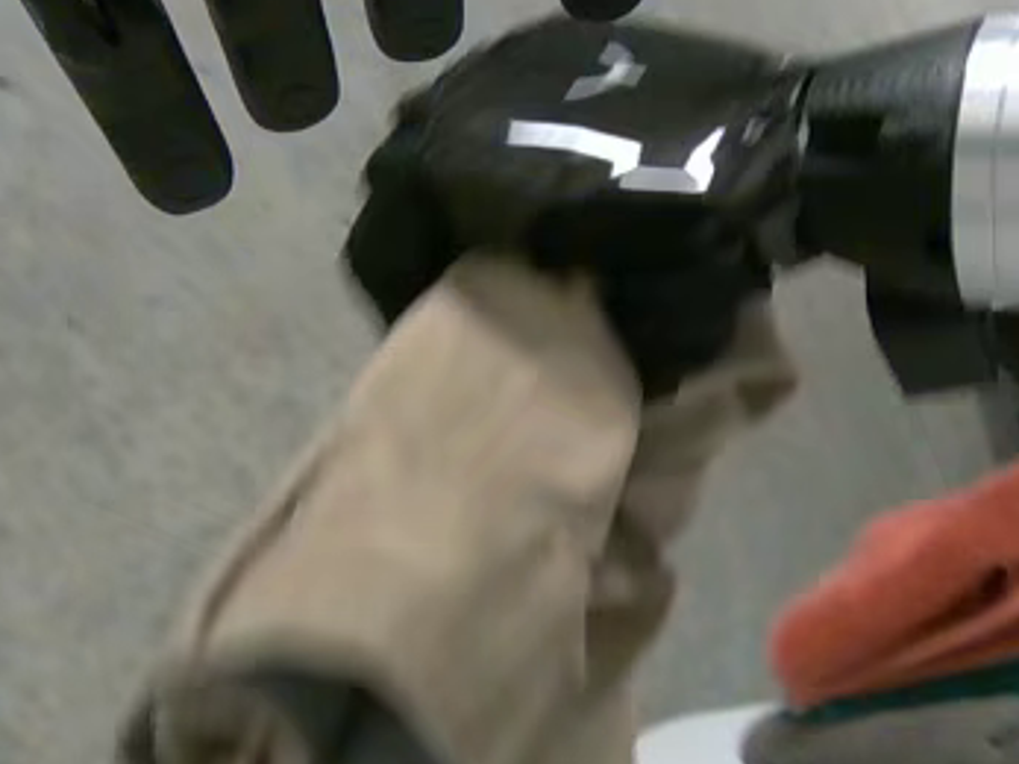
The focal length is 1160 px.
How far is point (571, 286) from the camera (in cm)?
28.5
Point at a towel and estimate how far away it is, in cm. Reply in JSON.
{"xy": [979, 577], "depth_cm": 57.1}
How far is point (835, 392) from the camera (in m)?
1.37
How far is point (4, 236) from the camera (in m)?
0.67
